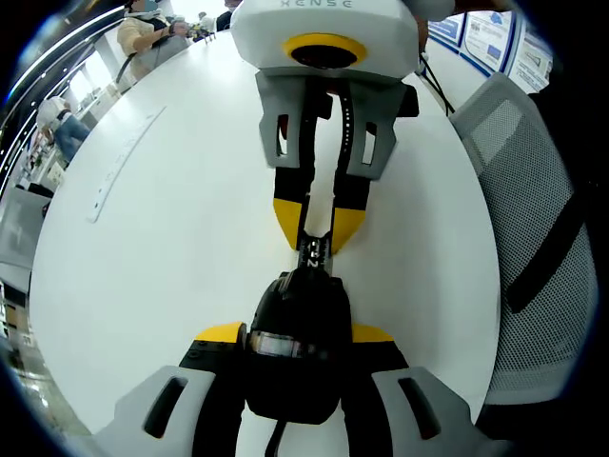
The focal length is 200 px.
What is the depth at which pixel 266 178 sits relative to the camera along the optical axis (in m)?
0.21

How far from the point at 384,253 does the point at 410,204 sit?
0.06 metres

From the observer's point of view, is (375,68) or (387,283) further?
(387,283)

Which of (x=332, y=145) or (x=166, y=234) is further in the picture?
(x=332, y=145)

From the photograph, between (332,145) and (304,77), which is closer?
(304,77)

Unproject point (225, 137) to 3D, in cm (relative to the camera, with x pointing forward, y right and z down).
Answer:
(24.1, -10.1, -13.0)

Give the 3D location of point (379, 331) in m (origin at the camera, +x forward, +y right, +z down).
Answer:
(0.090, 0.041, 0.052)

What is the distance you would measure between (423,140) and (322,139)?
14.7 cm

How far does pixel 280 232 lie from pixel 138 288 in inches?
6.88

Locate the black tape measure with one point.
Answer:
[296,314]

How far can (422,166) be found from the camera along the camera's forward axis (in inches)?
7.98

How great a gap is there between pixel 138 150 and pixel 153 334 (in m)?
0.32

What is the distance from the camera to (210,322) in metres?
0.15

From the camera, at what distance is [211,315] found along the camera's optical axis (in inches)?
6.08

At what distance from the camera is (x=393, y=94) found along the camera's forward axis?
8.3 centimetres

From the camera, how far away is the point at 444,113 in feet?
0.81

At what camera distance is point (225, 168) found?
0.710ft

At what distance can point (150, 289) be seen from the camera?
0.540ft
